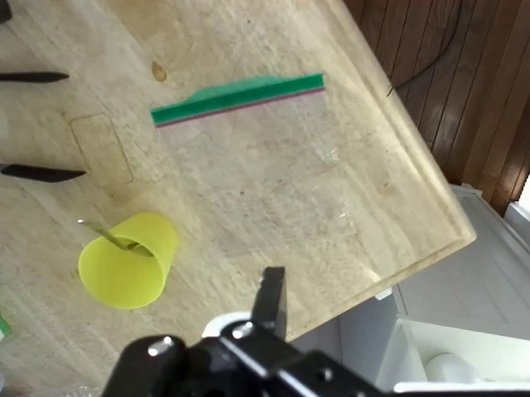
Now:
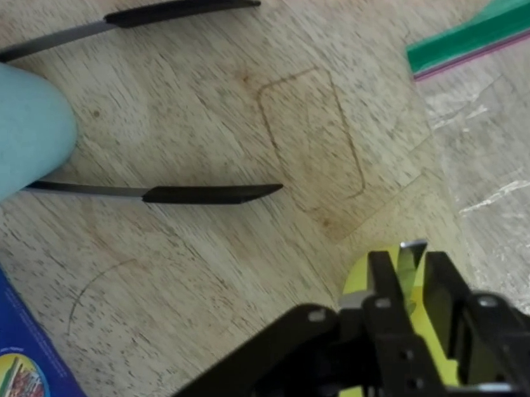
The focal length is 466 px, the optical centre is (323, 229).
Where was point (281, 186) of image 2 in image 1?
[85, 172]
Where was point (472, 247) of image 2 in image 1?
[194, 218]
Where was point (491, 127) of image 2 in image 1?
[201, 157]
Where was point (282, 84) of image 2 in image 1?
[84, 119]
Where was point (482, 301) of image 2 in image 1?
on the gripper
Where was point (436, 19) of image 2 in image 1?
[166, 97]
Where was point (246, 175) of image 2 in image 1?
[65, 164]
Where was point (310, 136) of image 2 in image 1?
[100, 148]
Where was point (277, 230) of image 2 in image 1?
[84, 196]
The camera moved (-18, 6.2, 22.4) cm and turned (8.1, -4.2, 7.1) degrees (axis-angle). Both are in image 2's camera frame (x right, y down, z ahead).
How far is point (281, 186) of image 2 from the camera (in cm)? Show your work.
Same point in image 1: (85, 172)
Lens distortion: small
Corrected for the turn = (85, 172) rotated by (-8.1, 4.2, -7.1) degrees = (126, 265)
Disparity in x = 126 − 281 = -155 px
Pixels from centre = 126 − 323 = -197 px
Depth = (focal length × move right − pixels from centre × move ahead) / disparity = (466 × (-18) − (-197) × 22.4) / (-155) = (-8388 − (-4412.8)) / (-155) = -3975.2 / (-155) = 25.6 cm
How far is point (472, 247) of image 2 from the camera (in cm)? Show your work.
Same point in image 1: (194, 218)
Lens distortion: small
Corrected for the turn = (194, 218) rotated by (-8.1, 4.2, -7.1) degrees = (233, 297)
Disparity in x = 233 − 472 = -239 px
Pixels from centre = 233 − 323 = -90 px
Depth = (focal length × move right − pixels from centre × move ahead) / disparity = (466 × (-18) − (-90) × 22.4) / (-239) = (-8388 − (-2016)) / (-239) = -6372 / (-239) = 26.7 cm
